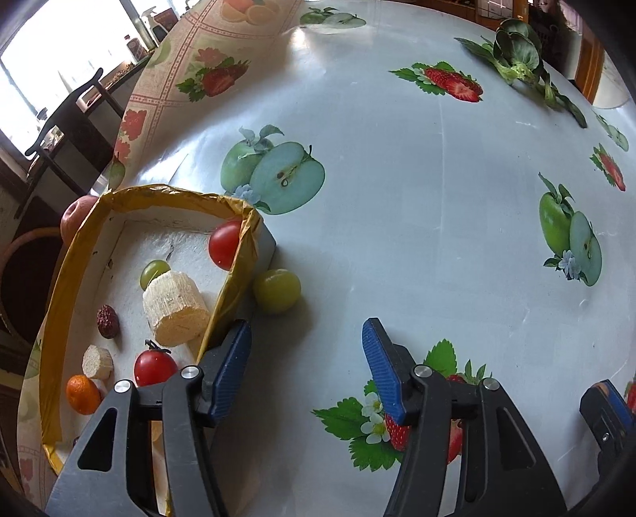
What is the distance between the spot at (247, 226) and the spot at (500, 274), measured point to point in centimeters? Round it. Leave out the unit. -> 15
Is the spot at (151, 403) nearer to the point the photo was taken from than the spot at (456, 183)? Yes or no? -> yes
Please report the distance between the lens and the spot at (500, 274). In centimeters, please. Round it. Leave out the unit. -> 11
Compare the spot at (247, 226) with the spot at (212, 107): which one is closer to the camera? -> spot at (247, 226)
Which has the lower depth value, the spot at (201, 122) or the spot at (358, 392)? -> spot at (358, 392)
